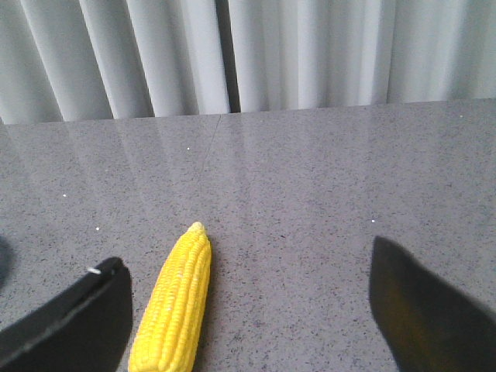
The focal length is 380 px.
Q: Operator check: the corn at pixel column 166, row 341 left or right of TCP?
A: Left, as far as I can tell.
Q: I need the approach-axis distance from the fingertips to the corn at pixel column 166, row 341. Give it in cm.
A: Close to 12.5cm.
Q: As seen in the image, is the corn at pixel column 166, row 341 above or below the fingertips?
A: The corn at pixel column 166, row 341 appears below the fingertips in the image.
